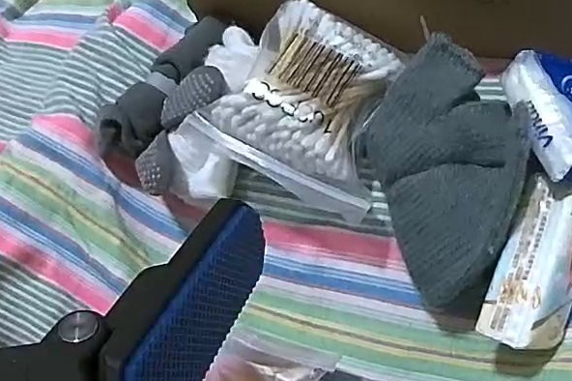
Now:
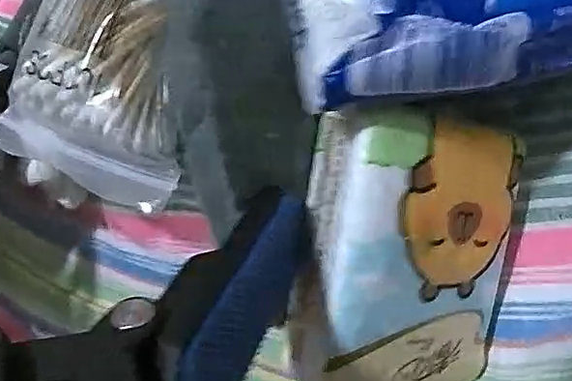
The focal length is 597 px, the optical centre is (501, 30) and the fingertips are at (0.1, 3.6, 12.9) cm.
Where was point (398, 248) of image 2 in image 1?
[569, 262]
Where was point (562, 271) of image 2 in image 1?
out of view
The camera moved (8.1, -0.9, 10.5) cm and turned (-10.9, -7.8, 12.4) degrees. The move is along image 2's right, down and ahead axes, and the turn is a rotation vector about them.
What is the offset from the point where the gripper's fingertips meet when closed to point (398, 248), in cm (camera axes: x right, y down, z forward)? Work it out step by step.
In image 1: (569, 262)
Lens distortion: large, but it mostly cancels out here
Without the rotation = (569, 262) rotated by (10.9, 7.8, -12.4) degrees = (683, 117)
Shift in x = 683 − 398 = 285 px
Pixels from centre = 683 − 501 = 182 px
Depth = (focal length × move right − pixels from centre × move ahead) ÷ shift = (597 × 8.1 − 182 × 10.5) ÷ 285 = (4835.7 − 1911) ÷ 285 = 2924.7 ÷ 285 = 10.3 cm
Right of the camera ≈ -1.9 cm
Down from the camera ≈ 4.0 cm
Offset = (right, down, depth) − fingertips = (-1.9, 4.0, 10.3) − (0.1, 3.6, 12.9) = (-2.0, 0.4, -2.6) cm
Is that point where the fingertips would close? maybe
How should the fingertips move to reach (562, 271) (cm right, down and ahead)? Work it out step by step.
In image 1: out of view, so can't triangulate
Depth by eye ≈ 12.6 cm
Right of the camera ≈ 1.4 cm
Down from the camera ≈ 5.4 cm
Offset = (right, down, depth) − fingertips = (1.4, 5.4, 12.6) − (0.1, 3.6, 12.9) = (1.3, 1.8, -0.3) cm
Is that point where the fingertips would close? maybe
